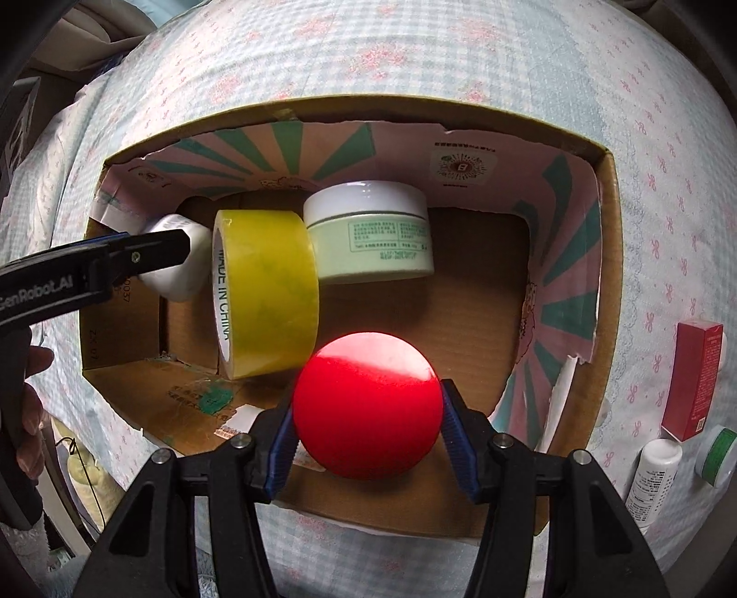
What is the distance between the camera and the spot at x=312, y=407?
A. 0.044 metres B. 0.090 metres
B
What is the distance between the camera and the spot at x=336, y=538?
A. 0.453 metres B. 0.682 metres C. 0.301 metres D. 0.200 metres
D
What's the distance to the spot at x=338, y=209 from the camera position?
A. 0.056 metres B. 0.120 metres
B
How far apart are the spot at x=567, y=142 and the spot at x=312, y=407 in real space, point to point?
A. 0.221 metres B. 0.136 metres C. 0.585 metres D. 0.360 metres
B
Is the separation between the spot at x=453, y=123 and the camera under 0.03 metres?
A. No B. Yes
A
